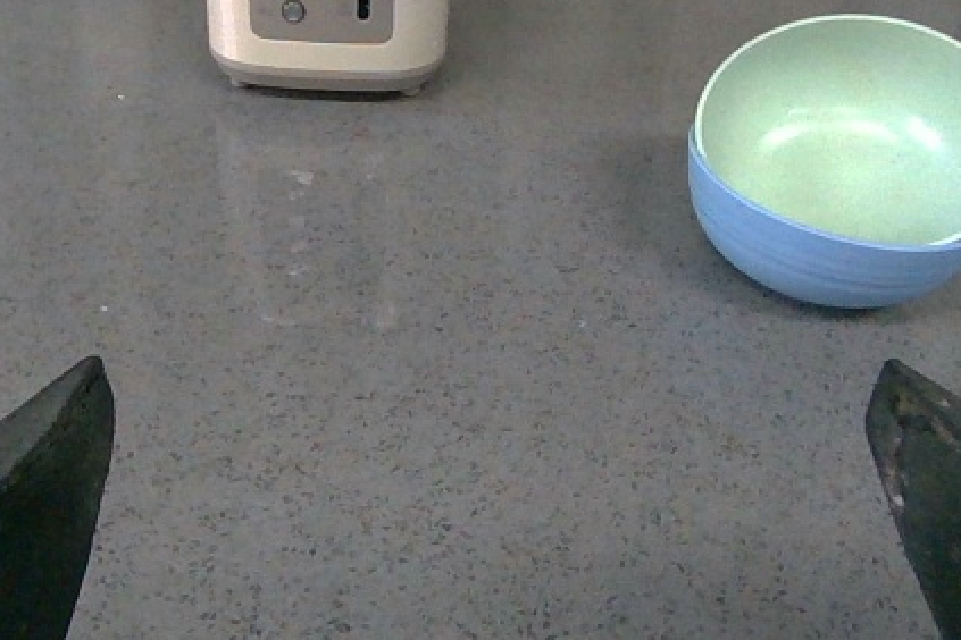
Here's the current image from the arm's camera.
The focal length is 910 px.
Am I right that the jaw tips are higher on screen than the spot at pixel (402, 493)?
yes
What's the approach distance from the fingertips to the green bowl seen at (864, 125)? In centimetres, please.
32.9
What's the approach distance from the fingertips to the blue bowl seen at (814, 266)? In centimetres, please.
22.7
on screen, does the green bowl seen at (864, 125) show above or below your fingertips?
above
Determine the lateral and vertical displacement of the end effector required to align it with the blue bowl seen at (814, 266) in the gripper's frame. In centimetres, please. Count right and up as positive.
[16.2, -13.7]
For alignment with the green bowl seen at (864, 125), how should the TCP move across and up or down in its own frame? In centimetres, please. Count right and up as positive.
[22.4, -12.2]
